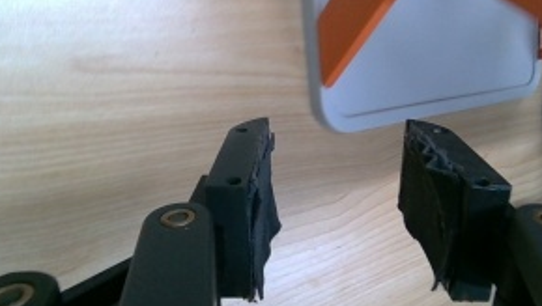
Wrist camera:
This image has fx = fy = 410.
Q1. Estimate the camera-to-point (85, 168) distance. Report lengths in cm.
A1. roughly 19.2 centimetres

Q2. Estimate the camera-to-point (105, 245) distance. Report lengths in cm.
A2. roughly 20.0 centimetres

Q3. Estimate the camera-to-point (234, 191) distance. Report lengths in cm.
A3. roughly 7.6 centimetres

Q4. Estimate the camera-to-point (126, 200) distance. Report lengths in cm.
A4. roughly 20.2 centimetres

